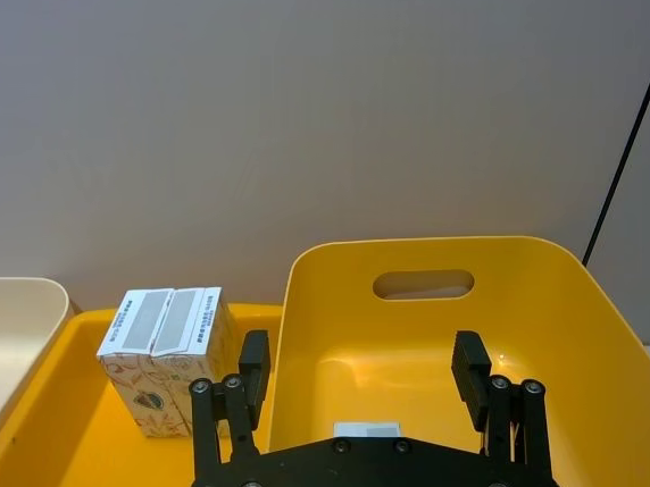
- Taking depth into account, what's the distance between point (561, 164) and point (411, 481) (millimetres)?
- about 256 millimetres
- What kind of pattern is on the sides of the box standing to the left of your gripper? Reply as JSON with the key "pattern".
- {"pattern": "leafy, plant-like print"}
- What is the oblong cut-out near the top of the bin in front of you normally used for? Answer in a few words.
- Gripping and carrying the bin
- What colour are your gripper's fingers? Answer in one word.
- Black
